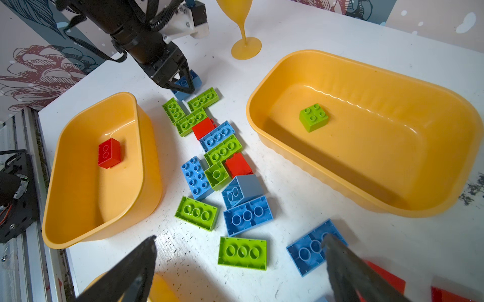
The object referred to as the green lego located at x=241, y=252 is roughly 64 mm long.
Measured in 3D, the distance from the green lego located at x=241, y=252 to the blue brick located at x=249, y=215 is 45 mm.
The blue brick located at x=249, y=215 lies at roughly 240 mm from the camera.
